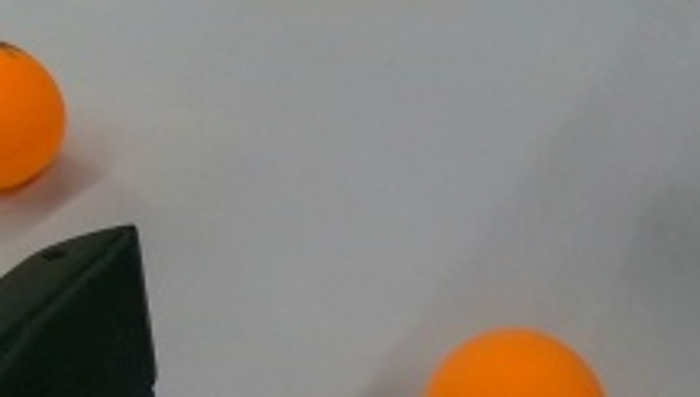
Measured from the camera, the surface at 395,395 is 17.1cm away.
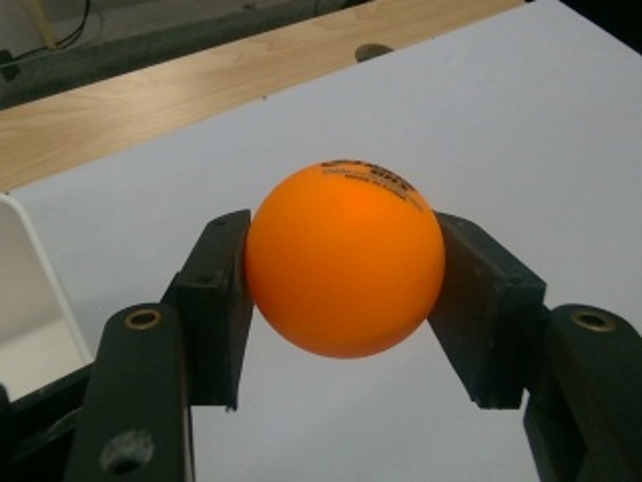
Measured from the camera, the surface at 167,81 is 38.5cm away.
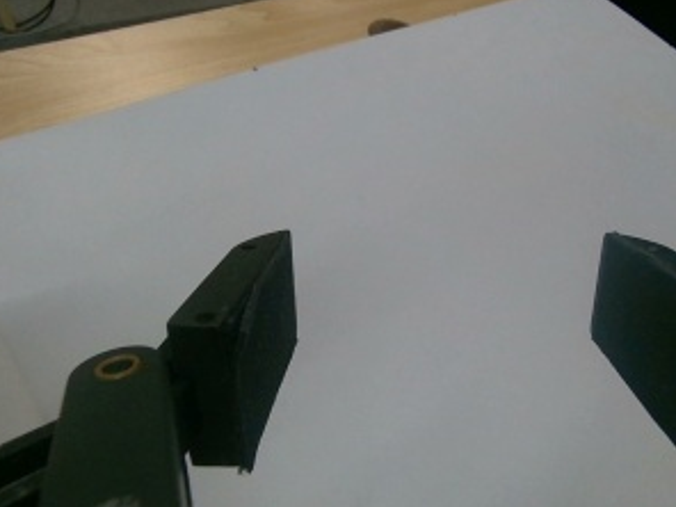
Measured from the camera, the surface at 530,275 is 28.4cm away.
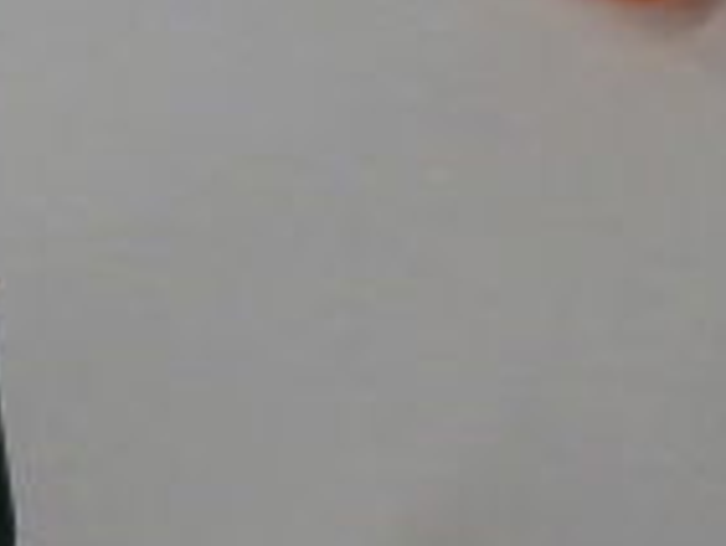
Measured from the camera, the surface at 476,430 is 19.2cm away.
